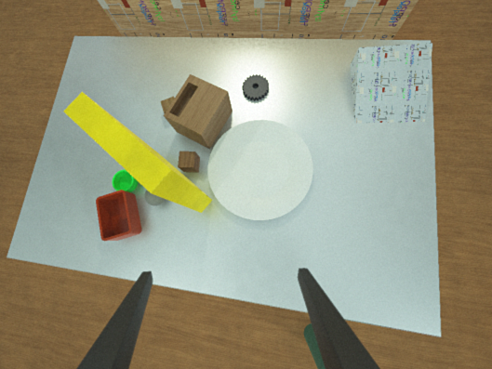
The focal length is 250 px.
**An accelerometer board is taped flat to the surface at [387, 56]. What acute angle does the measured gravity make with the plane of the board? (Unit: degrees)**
69

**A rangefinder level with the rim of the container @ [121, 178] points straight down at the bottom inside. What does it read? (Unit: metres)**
0.019

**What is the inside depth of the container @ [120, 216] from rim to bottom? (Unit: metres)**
0.036

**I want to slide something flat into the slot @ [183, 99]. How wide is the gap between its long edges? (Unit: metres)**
0.022

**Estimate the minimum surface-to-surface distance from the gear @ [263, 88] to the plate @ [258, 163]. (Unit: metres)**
0.050

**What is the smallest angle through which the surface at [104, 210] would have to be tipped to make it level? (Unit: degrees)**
89

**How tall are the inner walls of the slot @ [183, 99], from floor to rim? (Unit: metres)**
0.025

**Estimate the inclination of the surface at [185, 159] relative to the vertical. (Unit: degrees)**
90

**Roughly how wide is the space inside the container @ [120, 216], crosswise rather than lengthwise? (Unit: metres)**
0.052

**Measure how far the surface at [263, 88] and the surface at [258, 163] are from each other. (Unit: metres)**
0.160

